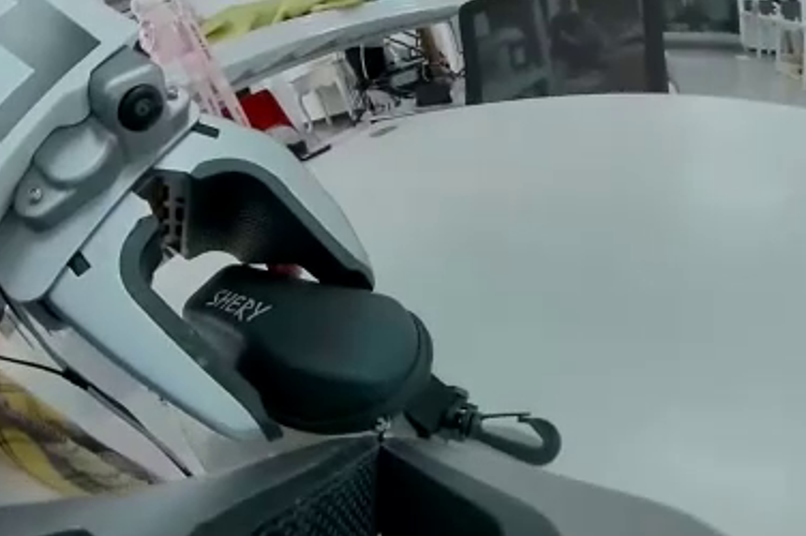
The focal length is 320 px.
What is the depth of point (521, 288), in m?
0.18
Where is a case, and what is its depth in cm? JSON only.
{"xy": [309, 344], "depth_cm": 12.0}
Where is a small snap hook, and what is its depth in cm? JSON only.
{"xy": [511, 434], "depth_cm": 12.3}
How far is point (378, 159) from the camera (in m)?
0.46
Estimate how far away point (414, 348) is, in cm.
11.8
